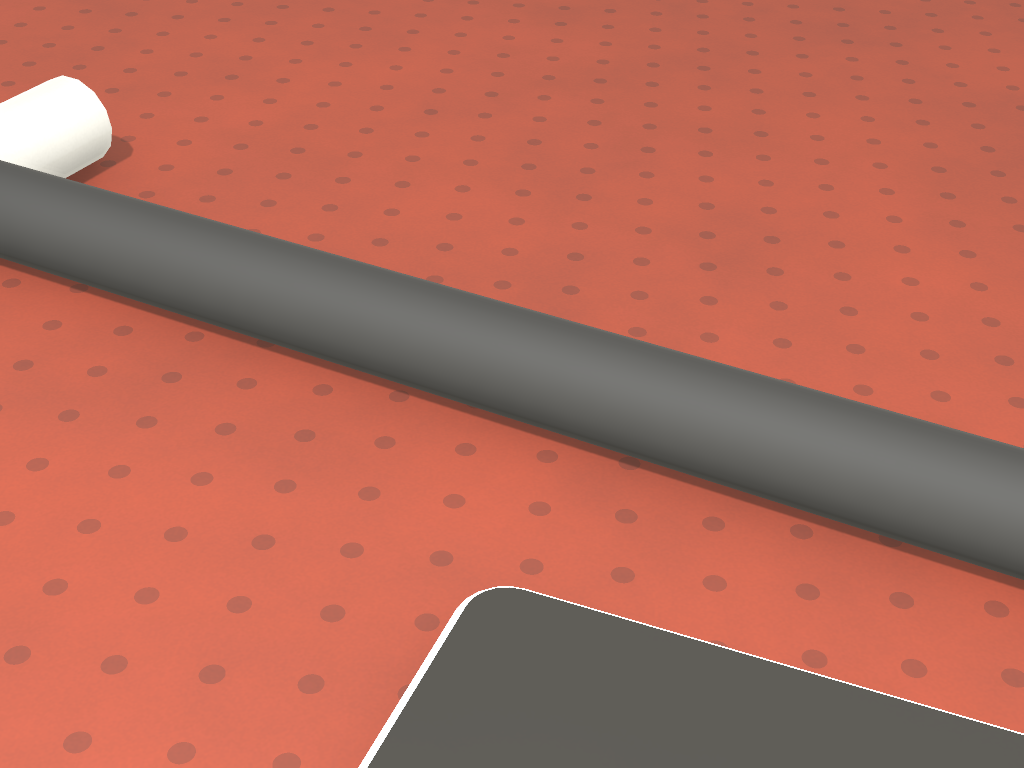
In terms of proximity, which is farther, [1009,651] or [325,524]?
[325,524]

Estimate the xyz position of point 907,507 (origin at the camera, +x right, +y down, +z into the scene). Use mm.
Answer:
(77, 24, 269)

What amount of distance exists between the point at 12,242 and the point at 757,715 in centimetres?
22.6

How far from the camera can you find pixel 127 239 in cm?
33.6

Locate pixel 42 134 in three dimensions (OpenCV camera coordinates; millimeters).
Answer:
(-133, -71, 388)

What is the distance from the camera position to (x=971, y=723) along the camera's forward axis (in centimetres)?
23.3

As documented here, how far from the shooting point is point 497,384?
0.301 metres

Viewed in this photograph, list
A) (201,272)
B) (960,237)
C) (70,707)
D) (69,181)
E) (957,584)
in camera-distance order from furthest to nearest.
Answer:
(960,237) → (69,181) → (201,272) → (957,584) → (70,707)

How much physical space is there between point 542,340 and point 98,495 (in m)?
0.100

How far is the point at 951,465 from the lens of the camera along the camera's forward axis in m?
0.266

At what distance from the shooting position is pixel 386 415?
12.43 inches

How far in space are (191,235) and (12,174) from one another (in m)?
0.060

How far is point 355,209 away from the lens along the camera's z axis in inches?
15.72

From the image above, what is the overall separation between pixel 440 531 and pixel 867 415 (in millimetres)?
90

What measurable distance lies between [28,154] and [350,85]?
12.7 centimetres

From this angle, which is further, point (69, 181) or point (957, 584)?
point (69, 181)

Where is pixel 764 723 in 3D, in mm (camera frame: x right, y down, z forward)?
(43, 57, 232)

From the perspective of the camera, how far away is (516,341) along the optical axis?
0.299m

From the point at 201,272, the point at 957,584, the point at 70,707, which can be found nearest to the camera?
the point at 70,707

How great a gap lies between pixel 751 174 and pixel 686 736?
23.6 cm

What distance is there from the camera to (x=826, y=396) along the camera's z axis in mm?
282

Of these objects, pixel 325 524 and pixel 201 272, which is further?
pixel 201 272

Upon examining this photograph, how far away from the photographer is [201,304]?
13.03 inches
